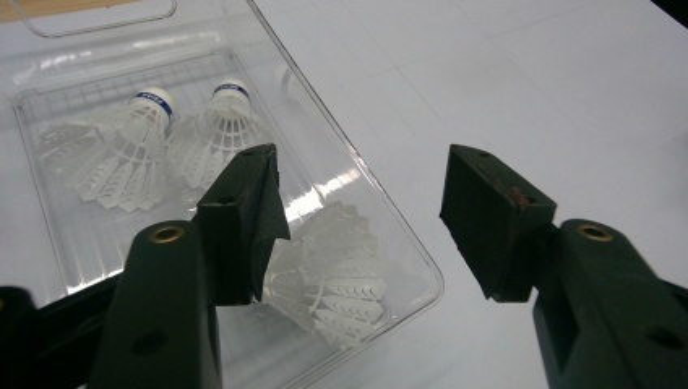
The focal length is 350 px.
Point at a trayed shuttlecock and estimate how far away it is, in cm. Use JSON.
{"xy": [211, 135], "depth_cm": 23.4}
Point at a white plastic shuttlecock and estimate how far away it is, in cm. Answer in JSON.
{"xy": [104, 149], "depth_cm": 22.1}
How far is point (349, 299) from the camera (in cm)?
17.9
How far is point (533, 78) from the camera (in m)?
0.345
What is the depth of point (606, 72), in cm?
37.0
